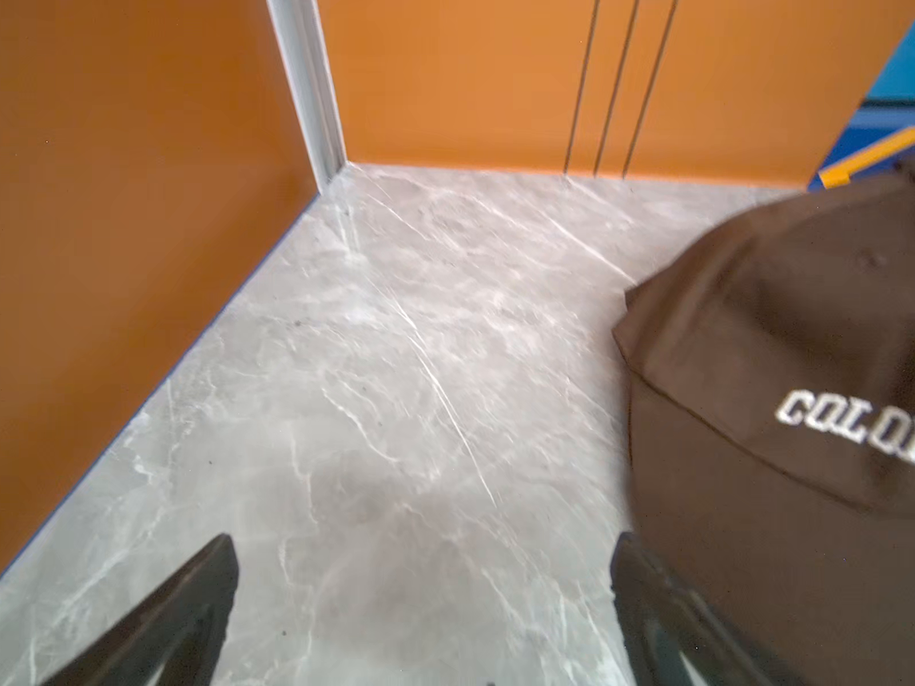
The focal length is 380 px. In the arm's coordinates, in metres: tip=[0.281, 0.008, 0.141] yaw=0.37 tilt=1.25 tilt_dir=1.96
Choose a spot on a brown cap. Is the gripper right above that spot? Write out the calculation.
Brown cap: at (811, 333)
Going straight down, the gripper lands at: (440, 646)
Gap right in the picture ≈ 0.182 m
Gap up in the picture ≈ 0.099 m
Picture right, in the arm's axes = (cos(yaw), sin(yaw)) = (cos(0.37), sin(0.37)) = (0.932, 0.362)
Picture up, in the arm's axes = (-sin(yaw), cos(yaw)) = (-0.362, 0.932)
Move = gap right × picture right + gap up × picture up = 0.182 × (0.932, 0.362) + 0.099 × (-0.362, 0.932) = (0.134, 0.158) m
New position = tip + move = (0.281, 0.008) + (0.134, 0.158) = (0.415, 0.166) m
Length of the move = √(0.134² + 0.158²) = 0.207 m
Lined up (within 0.02 m)? 0.207 ≥ 0.02, so no
